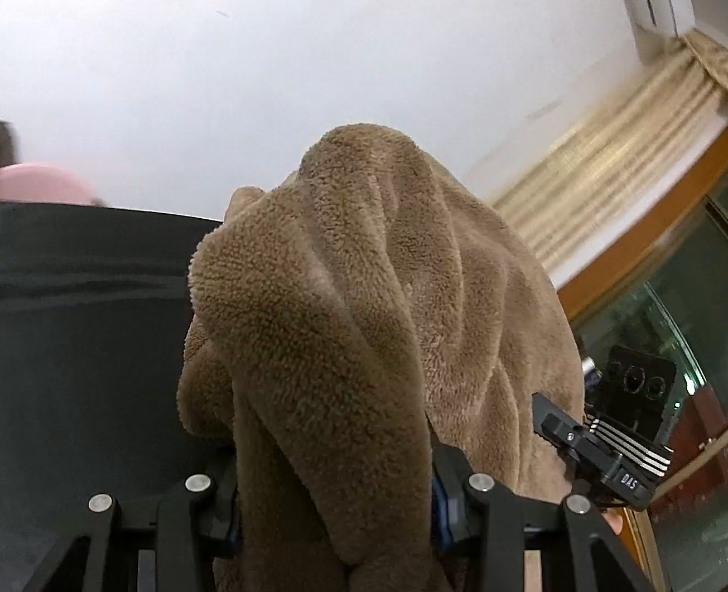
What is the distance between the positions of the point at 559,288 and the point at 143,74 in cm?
140.7

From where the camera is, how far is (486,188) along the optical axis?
1.127 m

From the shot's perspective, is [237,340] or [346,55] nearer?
[237,340]

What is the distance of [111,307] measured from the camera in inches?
8.35

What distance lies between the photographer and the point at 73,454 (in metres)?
0.129

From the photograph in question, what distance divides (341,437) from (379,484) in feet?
0.048

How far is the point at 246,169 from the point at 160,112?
27.1cm

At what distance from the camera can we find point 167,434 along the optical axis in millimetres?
188

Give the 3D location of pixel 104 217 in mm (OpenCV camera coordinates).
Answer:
(-246, -83, 255)

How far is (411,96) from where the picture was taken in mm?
784

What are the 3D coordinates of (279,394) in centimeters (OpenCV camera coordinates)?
(-1.8, 2.1, 7.1)

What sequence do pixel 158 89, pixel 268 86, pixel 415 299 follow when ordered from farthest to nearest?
pixel 268 86, pixel 158 89, pixel 415 299

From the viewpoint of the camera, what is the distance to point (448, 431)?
10.9 centimetres

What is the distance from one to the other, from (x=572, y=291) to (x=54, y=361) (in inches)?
53.39

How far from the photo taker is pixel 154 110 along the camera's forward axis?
0.569 m

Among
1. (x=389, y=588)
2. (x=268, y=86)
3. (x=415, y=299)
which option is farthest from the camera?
(x=268, y=86)

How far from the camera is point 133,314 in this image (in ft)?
0.737

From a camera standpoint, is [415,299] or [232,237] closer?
[232,237]

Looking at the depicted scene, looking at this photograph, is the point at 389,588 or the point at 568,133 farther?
the point at 568,133

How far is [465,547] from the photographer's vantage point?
6.2cm

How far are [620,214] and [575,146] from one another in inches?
12.07

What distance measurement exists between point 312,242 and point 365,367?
1.32 inches

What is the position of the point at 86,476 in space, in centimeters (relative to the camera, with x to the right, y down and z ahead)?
(-15.9, 9.9, 12.7)
